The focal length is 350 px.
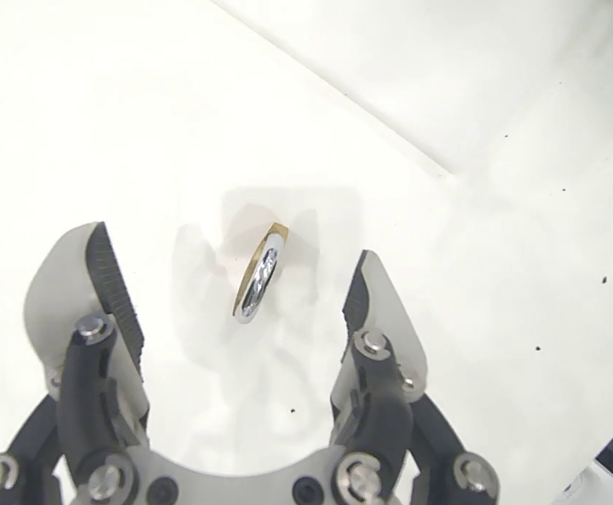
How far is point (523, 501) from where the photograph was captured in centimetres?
21.4

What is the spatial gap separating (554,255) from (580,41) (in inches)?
4.25

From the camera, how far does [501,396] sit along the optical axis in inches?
8.04

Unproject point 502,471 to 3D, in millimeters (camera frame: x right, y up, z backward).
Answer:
(113, -126, -210)

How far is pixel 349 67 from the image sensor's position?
17.5 centimetres

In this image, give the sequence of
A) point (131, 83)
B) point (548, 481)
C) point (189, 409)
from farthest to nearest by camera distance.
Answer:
point (548, 481) → point (189, 409) → point (131, 83)

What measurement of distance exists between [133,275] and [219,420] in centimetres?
9.6

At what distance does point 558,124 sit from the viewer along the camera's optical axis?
190mm

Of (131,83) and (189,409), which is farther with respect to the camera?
(189,409)

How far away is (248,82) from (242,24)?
0.029 meters

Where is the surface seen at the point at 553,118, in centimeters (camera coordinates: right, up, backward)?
(12.3, 6.7, -18.9)

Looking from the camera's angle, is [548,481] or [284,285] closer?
[284,285]

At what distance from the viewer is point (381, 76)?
0.581ft

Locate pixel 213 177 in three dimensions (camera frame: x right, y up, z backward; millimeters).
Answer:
(-47, 39, -174)

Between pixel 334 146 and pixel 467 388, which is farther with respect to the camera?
pixel 467 388

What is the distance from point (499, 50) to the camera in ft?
0.595

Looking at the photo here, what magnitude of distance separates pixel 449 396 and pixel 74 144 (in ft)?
0.805

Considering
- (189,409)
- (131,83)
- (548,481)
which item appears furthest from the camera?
(548,481)

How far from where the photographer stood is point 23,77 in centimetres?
15.8

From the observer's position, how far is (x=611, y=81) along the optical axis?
0.190 m

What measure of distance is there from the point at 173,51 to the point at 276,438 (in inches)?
8.51

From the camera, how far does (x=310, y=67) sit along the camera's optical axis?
17.3 cm

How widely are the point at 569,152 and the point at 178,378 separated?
237mm
